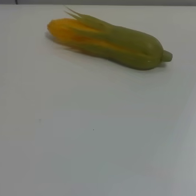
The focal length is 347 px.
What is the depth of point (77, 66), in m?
0.527
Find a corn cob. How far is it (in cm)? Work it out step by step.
Pixel: (111, 43)
Endpoints: (49, 22), (169, 61)
Apparent size = √((169 - 49)² + (61 - 22)²) = 126 px
True size ≈ 19.4 cm
Depth = focal length · true size / apparent size = 347 · 19.4 / 126 = 53.4 cm
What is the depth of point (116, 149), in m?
0.426
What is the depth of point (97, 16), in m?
0.614
